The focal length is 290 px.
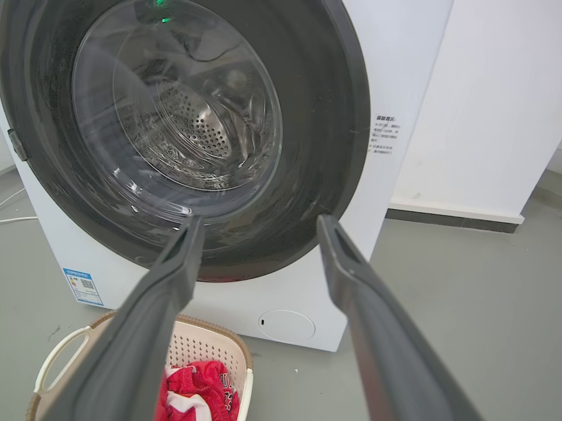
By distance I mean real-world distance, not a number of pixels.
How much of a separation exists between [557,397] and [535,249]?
559 mm

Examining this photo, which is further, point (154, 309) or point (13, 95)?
point (13, 95)

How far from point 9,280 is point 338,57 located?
999 mm

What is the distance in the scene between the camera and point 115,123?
1.397ft

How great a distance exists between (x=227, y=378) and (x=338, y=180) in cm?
42.9

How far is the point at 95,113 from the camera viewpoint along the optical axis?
1.325 feet

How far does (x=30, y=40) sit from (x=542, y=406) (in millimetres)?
1052

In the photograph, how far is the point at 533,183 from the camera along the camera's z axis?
0.976m

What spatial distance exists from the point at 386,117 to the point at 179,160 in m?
0.313

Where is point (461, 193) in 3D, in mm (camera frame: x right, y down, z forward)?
(612, -58, 1031)

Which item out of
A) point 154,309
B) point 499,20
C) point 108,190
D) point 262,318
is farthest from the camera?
point 499,20

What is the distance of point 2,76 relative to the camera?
338mm

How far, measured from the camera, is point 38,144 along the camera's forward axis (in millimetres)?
390

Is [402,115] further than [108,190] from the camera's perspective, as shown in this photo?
No

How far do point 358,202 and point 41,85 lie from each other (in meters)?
0.461

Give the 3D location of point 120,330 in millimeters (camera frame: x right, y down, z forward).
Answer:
(-40, 30, 68)

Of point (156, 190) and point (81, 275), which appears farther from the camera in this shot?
point (81, 275)

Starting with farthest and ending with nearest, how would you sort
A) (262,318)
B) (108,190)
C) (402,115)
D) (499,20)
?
1. (499,20)
2. (262,318)
3. (108,190)
4. (402,115)

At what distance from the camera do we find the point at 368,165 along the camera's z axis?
0.384m

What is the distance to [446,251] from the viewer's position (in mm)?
970

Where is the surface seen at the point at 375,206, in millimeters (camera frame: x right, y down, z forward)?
(131, -6, 416)

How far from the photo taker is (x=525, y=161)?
93.7cm

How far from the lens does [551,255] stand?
98.2cm
